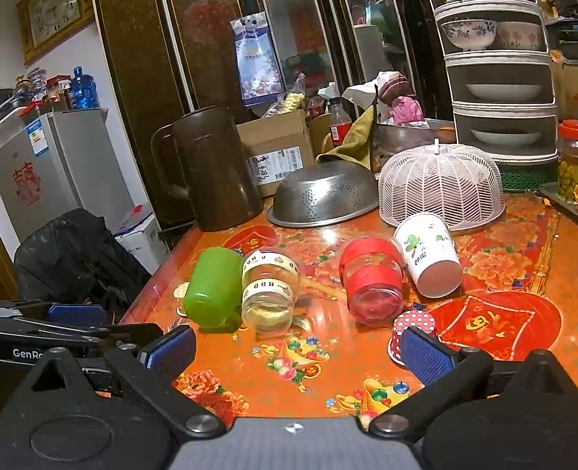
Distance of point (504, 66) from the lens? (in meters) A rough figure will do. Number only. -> 0.41
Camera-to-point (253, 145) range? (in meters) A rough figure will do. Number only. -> 0.75
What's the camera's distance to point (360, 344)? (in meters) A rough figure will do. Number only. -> 0.29
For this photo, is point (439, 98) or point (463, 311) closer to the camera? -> point (463, 311)
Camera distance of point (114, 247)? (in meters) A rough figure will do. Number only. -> 1.06
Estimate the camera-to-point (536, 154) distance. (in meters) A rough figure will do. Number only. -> 0.46
